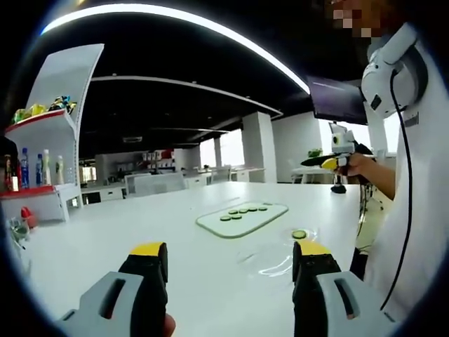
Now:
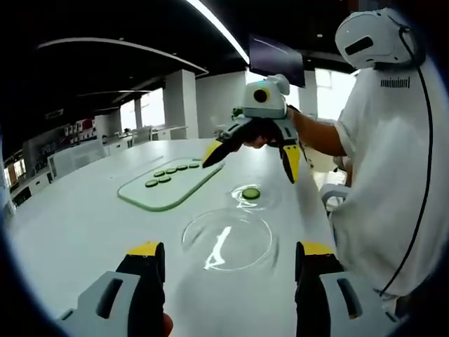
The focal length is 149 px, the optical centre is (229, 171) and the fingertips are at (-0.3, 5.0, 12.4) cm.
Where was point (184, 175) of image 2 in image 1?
[253, 215]
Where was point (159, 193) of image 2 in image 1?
[231, 226]
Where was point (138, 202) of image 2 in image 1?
[213, 230]
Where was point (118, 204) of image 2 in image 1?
[195, 229]
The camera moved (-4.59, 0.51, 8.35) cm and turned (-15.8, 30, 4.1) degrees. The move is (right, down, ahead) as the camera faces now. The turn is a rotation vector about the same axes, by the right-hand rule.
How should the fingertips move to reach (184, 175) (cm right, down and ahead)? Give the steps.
In image 1: (253, 215)
Lens distortion: too large to triangulate
Estimated depth ≈ 36.5 cm
Right of the camera ≈ -11.2 cm
Down from the camera ≈ 1.2 cm
From the fingertips = (right, down, depth) − fingertips = (-11.2, 1.2, 36.5) − (-0.3, 5.0, 12.4) = (-10.9, -3.8, 24.1) cm
Between the fingers? no
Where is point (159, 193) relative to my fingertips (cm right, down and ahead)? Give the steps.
In image 1: (231, 226)
Lens distortion: small
With the camera's turn undone = (231, 226) rotated by (15.8, -30, -4.1) degrees = (151, 189)
Shift in x = 151 − 159 = -8 px, too small to triangulate
Estimated depth ≈ 27.9 cm
Right of the camera ≈ -14.3 cm
Down from the camera ≈ 4.6 cm
From the fingertips = (right, down, depth) − fingertips = (-14.3, 4.6, 27.9) − (-0.3, 5.0, 12.4) = (-14.0, -0.4, 15.5) cm
Between the fingers? no
